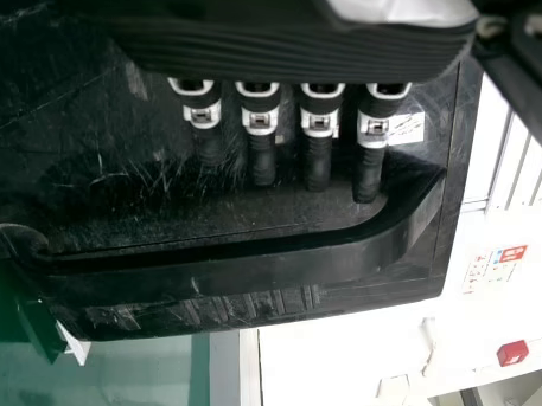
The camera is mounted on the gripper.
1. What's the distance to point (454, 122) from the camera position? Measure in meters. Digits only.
0.175
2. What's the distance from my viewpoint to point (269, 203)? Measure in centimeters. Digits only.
20.2
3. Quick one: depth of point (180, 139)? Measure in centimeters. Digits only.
18.3
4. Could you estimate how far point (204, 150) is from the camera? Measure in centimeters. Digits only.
18.4
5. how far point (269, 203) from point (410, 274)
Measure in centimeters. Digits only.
10.0
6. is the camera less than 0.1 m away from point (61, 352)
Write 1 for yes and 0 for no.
0
